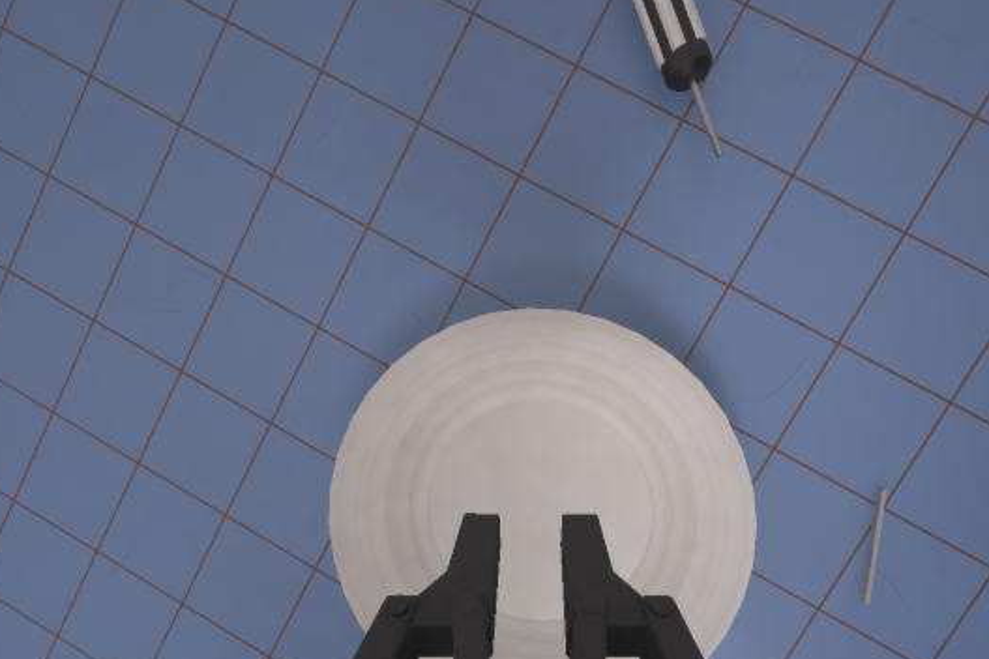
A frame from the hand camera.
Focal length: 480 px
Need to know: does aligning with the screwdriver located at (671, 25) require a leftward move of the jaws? No
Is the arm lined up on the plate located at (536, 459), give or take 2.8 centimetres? No
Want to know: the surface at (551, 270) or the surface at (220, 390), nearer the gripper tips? The surface at (551, 270)
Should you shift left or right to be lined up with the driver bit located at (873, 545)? Right
